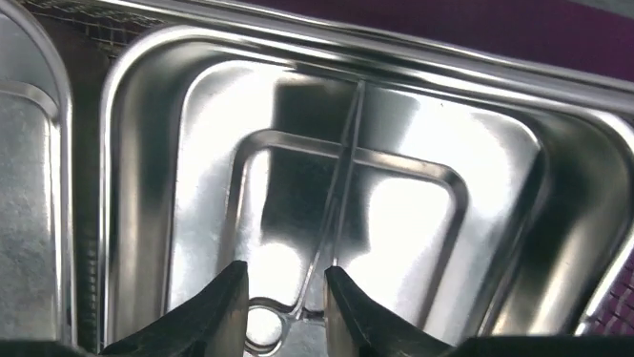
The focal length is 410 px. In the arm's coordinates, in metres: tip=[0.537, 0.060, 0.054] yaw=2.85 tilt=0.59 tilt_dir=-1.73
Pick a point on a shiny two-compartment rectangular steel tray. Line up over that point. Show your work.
Shiny two-compartment rectangular steel tray: pixel (436, 166)
Going straight down, the gripper lands at: (291, 247)
Offset right in the picture ≈ 0.057 m
Offset up in the picture ≈ 0.036 m
Picture right, in the arm's axes = (cos(yaw), sin(yaw)) = (cos(2.85), sin(2.85)) = (-0.958, 0.287)
Picture up, in the arm's axes = (-sin(yaw), cos(yaw)) = (-0.287, -0.958)
Move = offset right * picture right + offset up * picture up = 0.057 * (-0.958, 0.287) + 0.036 * (-0.287, -0.958) = (-0.065, -0.018) m
Target = tip + move = (0.537, 0.060) + (-0.065, -0.018) = (0.472, 0.042) m
Distance to move = sqrt((-0.065)^2 + (-0.018)^2) = 0.067 m
Already lined up (within 0.02 m)? 0.067 >= 0.02, so no
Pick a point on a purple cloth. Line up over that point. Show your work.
Purple cloth: pixel (523, 24)
Going straight down, the gripper lands at: (291, 247)
Offset right in the picture ≈ 0.084 m
Offset up in the picture ≈ 0.087 m
Picture right, in the arm's axes = (cos(yaw), sin(yaw)) = (cos(2.85), sin(2.85)) = (-0.958, 0.287)
Picture up, in the arm's axes = (-sin(yaw), cos(yaw)) = (-0.287, -0.958)
Move = offset right * picture right + offset up * picture up = 0.084 * (-0.958, 0.287) + 0.087 * (-0.287, -0.958) = (-0.105, -0.059) m
Target = tip + move = (0.537, 0.060) + (-0.105, -0.059) = (0.432, 0.001) m
Distance to move = sqrt((-0.105)^2 + (-0.059)^2) = 0.120 m
Already lined up (within 0.02 m)? 0.120 >= 0.02, so no
